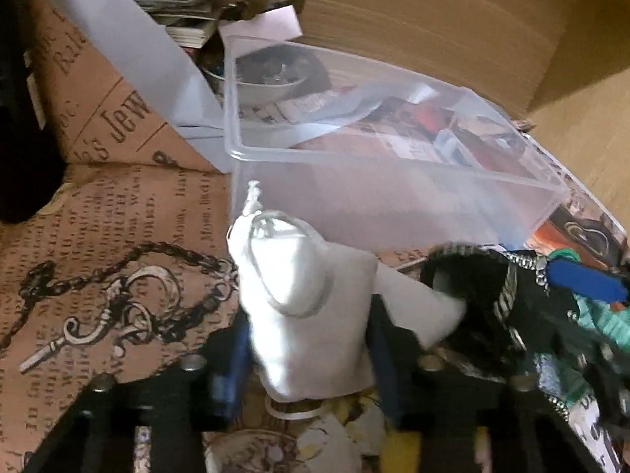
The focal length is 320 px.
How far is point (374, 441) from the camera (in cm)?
9.2
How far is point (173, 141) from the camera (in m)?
0.173
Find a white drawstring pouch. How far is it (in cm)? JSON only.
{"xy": [305, 289], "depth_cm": 9.5}
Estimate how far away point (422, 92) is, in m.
0.281
